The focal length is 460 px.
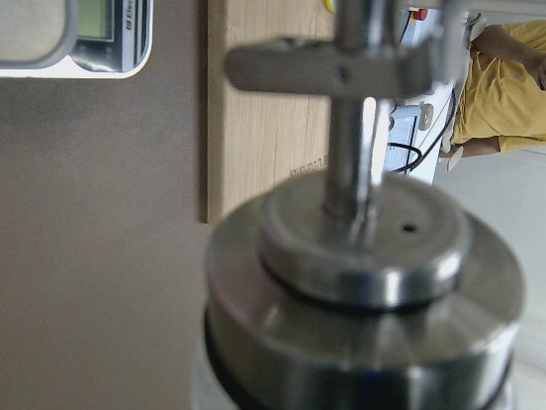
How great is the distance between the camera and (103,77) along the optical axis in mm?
229

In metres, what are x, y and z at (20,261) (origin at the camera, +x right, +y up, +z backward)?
(-0.133, -0.030, -0.245)

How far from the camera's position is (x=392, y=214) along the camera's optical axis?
163mm

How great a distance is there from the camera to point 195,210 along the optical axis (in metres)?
0.344

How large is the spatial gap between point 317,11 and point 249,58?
0.271m

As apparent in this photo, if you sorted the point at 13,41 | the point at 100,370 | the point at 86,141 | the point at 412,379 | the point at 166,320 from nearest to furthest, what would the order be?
1. the point at 412,379
2. the point at 13,41
3. the point at 86,141
4. the point at 100,370
5. the point at 166,320

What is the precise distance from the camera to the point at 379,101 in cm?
13.0

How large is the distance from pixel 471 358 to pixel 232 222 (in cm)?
9.9

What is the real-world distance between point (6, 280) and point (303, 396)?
0.597ft

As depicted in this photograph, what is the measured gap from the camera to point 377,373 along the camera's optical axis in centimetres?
13.0

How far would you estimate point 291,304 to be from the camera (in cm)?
14.7

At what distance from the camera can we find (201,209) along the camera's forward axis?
349 mm

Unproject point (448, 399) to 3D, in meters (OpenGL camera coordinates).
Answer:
(0.053, -0.058, -0.137)

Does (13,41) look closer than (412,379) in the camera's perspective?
No

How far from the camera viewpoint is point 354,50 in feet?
0.388

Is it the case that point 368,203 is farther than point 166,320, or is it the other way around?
point 166,320

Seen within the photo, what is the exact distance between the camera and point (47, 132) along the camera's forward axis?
0.236m

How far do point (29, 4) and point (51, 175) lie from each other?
0.310 ft

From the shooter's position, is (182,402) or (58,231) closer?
(58,231)

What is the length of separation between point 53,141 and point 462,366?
216mm

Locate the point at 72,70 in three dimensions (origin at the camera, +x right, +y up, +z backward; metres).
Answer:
(-0.094, 0.063, -0.215)

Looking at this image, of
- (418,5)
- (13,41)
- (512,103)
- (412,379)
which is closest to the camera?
(412,379)

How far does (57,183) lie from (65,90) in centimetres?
5.0
